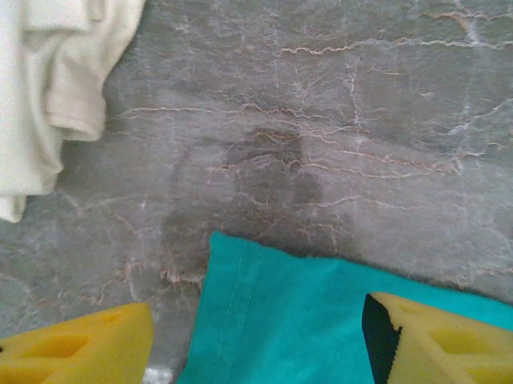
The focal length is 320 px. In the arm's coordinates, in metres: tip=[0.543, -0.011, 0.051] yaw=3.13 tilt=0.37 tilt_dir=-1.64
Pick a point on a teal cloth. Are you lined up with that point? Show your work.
Teal cloth: at (278, 322)
Going straight down, the gripper lands at: (255, 278)
Offset right in the image ≈ 0.008 m
Offset up in the image ≈ -0.018 m
Image right, in the arm's axes = (cos(yaw), sin(yaw)) = (cos(3.13), sin(3.13)) = (-1.000, 0.012)
Image up, in the arm's axes = (-sin(yaw), cos(yaw)) = (-0.012, -1.000)
Move = offset right × image right + offset up × image up = 0.008 × (-1.000, 0.012) + (-0.018) × (-0.012, -1.000) = (-0.008, 0.018) m
New position = tip + move = (0.543, -0.011) + (-0.008, 0.018) = (0.535, 0.007) m
Length of the move = √((-0.008)² + 0.018²) = 0.01970 m
Lined up (within 0.02 m)? 0.01970 < 0.02, so yes
